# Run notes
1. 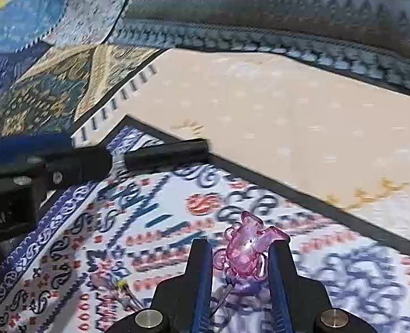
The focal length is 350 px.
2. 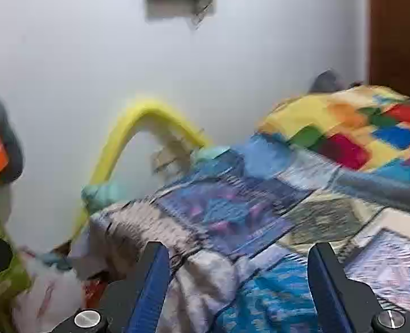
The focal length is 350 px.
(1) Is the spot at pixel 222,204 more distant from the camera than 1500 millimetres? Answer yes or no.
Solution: No
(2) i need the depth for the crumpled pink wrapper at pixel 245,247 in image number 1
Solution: Approximately 147 millimetres
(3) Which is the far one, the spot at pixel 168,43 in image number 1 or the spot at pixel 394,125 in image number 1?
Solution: The spot at pixel 168,43 in image number 1
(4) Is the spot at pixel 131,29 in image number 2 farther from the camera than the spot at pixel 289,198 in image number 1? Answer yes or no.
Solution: Yes
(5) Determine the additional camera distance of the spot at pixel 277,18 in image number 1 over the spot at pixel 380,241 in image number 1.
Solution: Approximately 159 millimetres
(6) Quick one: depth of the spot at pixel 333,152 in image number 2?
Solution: Approximately 958 millimetres
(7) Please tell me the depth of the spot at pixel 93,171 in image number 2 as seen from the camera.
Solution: Approximately 1375 millimetres
